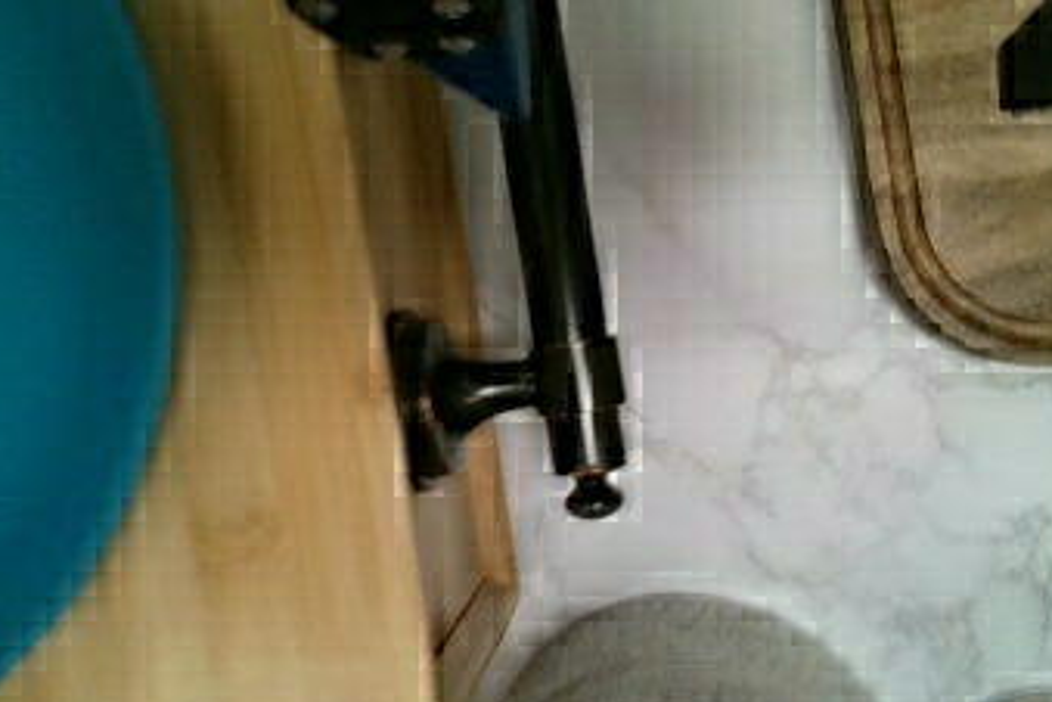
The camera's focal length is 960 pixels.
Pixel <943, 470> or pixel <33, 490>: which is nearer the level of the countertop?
pixel <943, 470>

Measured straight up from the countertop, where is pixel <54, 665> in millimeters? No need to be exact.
132 mm

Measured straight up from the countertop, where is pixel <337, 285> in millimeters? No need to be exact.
132 mm

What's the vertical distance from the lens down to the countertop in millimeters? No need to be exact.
346 mm

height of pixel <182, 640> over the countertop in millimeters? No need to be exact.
131 mm

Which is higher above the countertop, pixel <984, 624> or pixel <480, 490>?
pixel <480, 490>

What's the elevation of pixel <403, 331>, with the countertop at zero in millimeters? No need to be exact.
103 mm

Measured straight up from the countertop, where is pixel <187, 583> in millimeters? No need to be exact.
131 mm

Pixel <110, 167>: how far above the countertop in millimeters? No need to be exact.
145 mm

